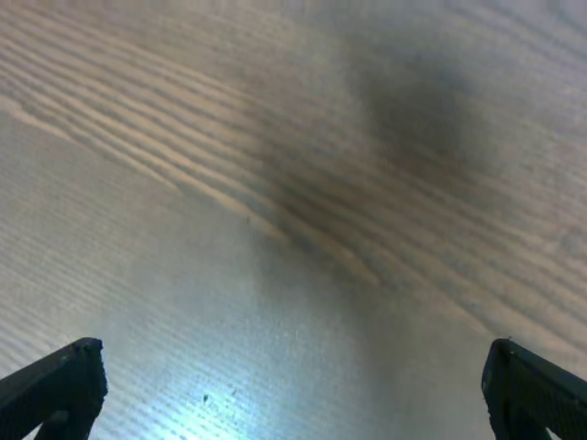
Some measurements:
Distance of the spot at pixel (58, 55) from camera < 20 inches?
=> yes
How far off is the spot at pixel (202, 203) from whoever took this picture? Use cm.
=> 25.3 centimetres
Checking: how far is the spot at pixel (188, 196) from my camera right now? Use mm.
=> 254 millimetres
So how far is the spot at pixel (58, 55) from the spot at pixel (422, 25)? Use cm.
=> 25.7 centimetres
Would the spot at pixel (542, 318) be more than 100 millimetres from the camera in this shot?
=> yes
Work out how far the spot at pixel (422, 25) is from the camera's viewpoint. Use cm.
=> 27.8 centimetres
